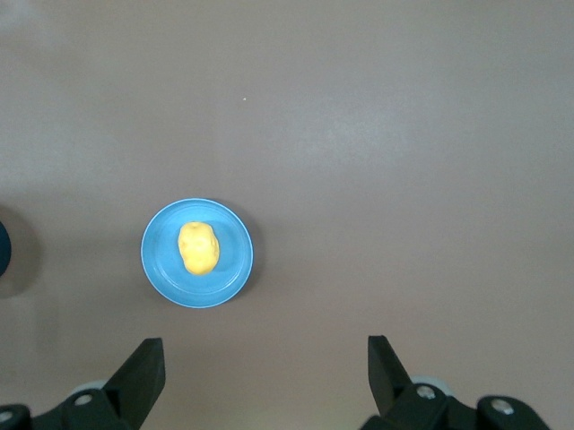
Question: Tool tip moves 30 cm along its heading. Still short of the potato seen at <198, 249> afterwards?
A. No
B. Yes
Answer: B.

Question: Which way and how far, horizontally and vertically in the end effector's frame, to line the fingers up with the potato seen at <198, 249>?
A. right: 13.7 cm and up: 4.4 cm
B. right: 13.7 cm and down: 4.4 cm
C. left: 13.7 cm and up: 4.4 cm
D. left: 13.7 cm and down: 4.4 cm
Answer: D.

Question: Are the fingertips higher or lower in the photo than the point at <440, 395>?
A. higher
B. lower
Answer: A.

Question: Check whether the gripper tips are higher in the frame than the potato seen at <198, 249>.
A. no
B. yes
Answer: A.

